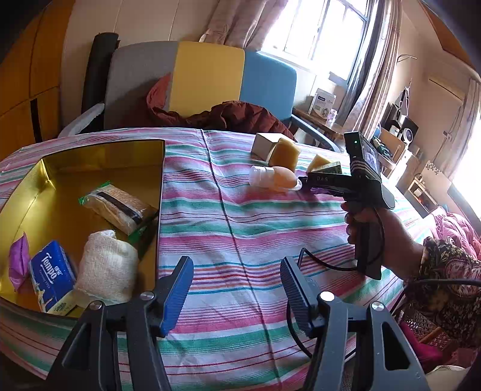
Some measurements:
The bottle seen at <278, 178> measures 1.6 inches across.
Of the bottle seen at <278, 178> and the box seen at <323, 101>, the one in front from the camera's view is the bottle.
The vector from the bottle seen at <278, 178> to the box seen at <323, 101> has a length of 49.5 inches.
